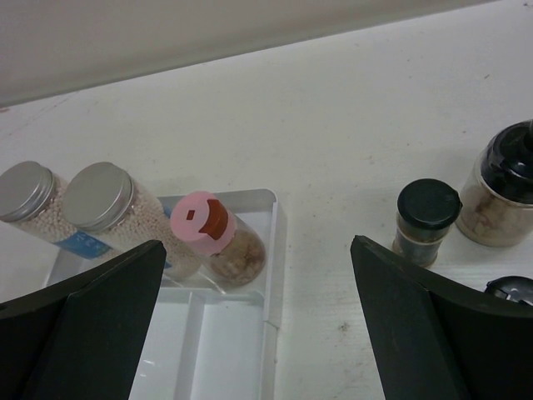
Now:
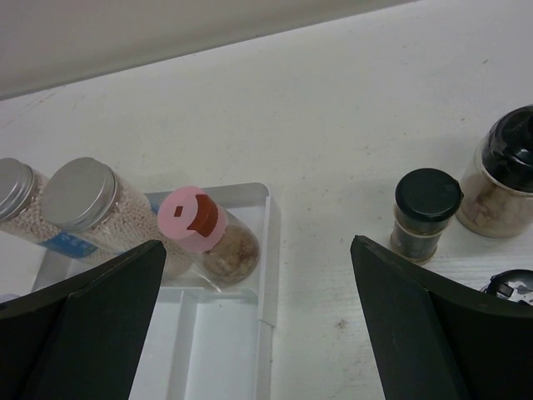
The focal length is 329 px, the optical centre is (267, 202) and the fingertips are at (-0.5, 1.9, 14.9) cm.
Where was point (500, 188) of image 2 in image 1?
[498, 199]
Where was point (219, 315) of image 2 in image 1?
[225, 316]
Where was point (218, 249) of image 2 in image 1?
[227, 252]
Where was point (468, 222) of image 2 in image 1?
[468, 231]
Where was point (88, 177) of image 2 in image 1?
[107, 181]
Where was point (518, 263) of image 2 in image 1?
[516, 271]
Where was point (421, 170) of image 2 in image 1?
[423, 180]
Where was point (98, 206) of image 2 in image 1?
[116, 208]
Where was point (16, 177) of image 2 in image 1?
[37, 180]
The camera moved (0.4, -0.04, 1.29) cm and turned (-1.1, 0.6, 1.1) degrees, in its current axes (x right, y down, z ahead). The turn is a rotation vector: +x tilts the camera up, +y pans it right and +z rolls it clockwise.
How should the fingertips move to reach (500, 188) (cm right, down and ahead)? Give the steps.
In image 1: (498, 199)
Lens distortion: small
With the camera's turn undone = (498, 199) rotated by (1.1, -0.6, -1.1) degrees = (493, 188)
Disparity in x = 493 − 500 = -7 px, too small to triangulate
Estimated depth ≈ 22.8 cm
Right of the camera ≈ 16.4 cm
Down from the camera ≈ -1.0 cm
From the fingertips = (right, down, depth) − fingertips = (16.4, -1.0, 22.8) − (-0.5, 1.9, 14.9) = (16.9, -2.9, 7.9) cm
Between the fingers? no
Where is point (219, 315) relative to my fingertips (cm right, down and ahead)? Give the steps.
In image 1: (225, 316)
Lens distortion: small
With the camera's turn undone = (225, 316) rotated by (1.1, -0.6, -1.1) degrees = (224, 310)
Disparity in x = 224 − 219 = 5 px, too small to triangulate
Estimated depth ≈ 32.1 cm
Right of the camera = (x − centre x) × depth / focal length = (219 − 267) × 32.1 / 329 = -4.7 cm
Down from the camera = (y − centre y) × depth / focal length = (315 − 202) × 32.1 / 329 = 11.0 cm
From the fingertips = (right, down, depth) − fingertips = (-4.7, 11.0, 32.1) − (-0.5, 1.9, 14.9) = (-4.2, 9.1, 17.2) cm
Between the fingers? no
